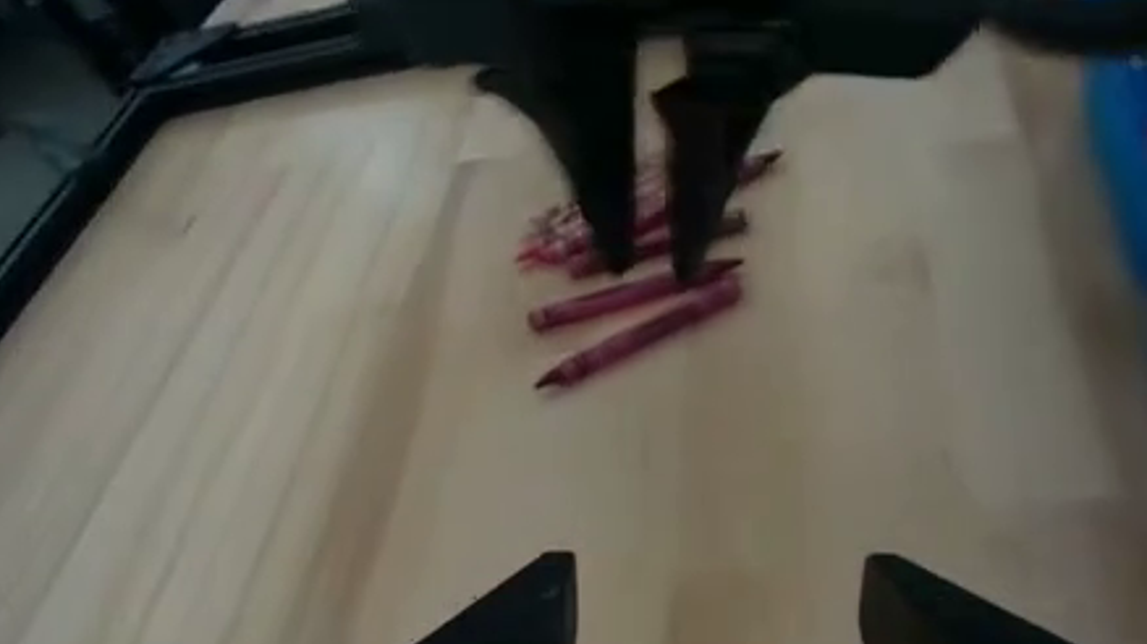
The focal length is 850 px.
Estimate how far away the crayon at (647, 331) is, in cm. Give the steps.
Physical size ≈ 9.0 cm
Edges: (538, 386), (740, 285)
Apparent size = sqrt((740 - 538)^2 + (386 - 285)^2) = 226 px
Distance = focal length * physical size / apparent size = 850 * 9.0 / 226 = 33.8 cm
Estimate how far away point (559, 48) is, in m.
0.243
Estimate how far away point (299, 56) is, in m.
0.553
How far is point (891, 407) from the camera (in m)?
0.290
